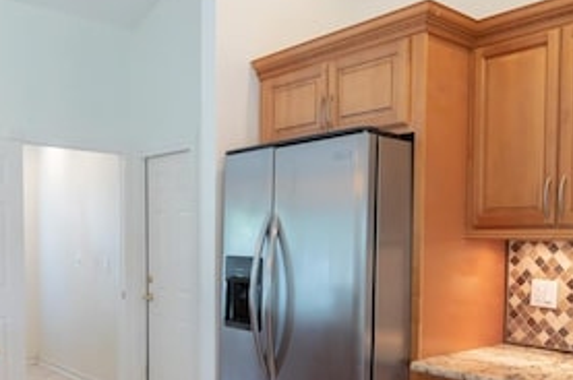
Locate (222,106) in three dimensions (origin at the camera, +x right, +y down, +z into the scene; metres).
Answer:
(-0.30, -0.38, 3.04)

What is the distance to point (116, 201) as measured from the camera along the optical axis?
17.4ft

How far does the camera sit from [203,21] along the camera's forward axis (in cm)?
316

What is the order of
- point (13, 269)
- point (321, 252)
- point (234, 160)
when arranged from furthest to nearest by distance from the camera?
point (13, 269)
point (234, 160)
point (321, 252)

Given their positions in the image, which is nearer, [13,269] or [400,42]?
[400,42]

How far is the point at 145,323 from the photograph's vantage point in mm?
5022

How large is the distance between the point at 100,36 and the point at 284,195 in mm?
3194

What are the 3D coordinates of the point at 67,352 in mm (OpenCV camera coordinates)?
(-2198, 1650, 6193)

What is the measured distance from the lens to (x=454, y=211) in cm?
254

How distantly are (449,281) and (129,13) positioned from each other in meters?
3.64

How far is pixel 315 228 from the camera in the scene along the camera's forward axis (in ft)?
8.08

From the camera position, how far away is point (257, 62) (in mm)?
3119

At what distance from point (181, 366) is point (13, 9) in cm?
284

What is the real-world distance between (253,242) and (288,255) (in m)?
0.23

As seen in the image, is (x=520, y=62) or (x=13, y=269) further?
(x=13, y=269)

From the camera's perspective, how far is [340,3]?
353 centimetres

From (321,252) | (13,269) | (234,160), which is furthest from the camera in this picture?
(13,269)

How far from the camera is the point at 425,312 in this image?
7.86 feet

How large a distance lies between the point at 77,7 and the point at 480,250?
368 cm

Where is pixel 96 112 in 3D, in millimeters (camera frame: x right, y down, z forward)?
(-1480, -576, 5084)

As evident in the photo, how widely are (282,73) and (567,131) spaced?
4.34 ft

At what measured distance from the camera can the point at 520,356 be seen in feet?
8.04
